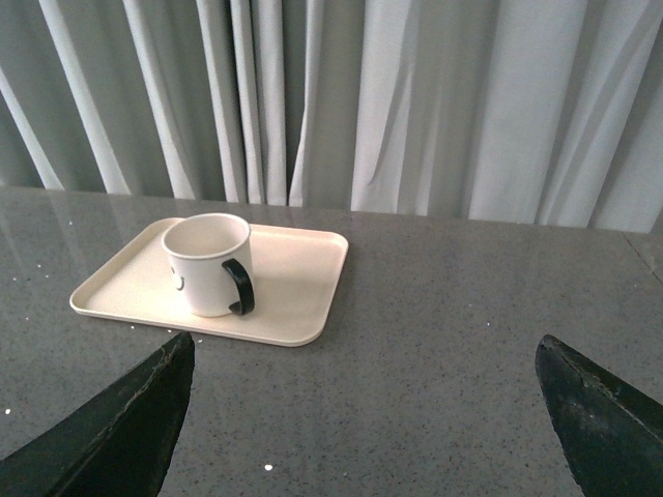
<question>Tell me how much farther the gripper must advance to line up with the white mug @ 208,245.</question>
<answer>35.6 cm.</answer>
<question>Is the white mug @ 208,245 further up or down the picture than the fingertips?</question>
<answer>Up.</answer>
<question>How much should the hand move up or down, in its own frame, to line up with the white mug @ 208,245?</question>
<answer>Down 17.0 cm.</answer>
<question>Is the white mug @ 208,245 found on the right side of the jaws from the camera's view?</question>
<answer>No.</answer>
